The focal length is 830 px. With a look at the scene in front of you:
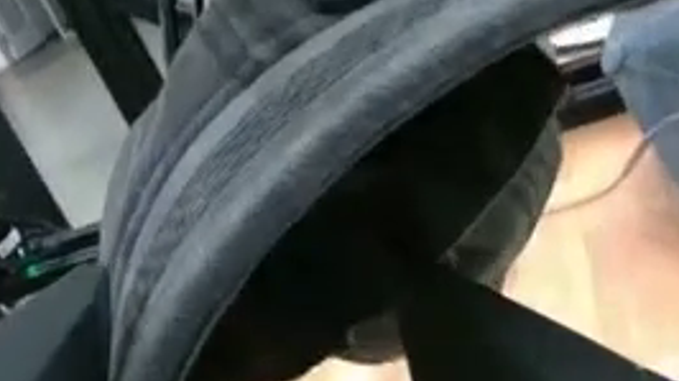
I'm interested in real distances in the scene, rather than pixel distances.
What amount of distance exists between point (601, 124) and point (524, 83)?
0.492 metres

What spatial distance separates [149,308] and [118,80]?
574 mm

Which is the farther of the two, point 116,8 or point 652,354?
point 116,8

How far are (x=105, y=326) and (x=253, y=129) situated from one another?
0.028m

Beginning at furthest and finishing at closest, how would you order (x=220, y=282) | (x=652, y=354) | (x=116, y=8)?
(x=116, y=8) > (x=652, y=354) > (x=220, y=282)

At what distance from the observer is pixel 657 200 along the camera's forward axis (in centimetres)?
48.1

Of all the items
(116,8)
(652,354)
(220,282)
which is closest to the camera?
(220,282)

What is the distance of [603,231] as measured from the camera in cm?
47.5

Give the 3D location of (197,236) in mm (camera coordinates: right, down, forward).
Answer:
(-15, 5, 85)

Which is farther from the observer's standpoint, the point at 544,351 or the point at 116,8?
the point at 116,8

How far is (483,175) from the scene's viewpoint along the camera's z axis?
0.106 m

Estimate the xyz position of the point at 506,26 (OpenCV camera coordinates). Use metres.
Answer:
(0.016, -0.016, 0.084)

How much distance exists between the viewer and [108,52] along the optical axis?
619mm

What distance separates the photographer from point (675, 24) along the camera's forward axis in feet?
1.397

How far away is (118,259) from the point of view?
3.81 inches

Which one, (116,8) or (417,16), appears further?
(116,8)

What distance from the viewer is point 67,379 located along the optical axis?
0.077m

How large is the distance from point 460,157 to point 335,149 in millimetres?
28

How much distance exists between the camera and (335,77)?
8.6 centimetres

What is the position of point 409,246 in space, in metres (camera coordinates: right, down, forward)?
(0.008, 0.007, 0.108)

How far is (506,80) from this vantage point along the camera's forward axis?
0.101 meters
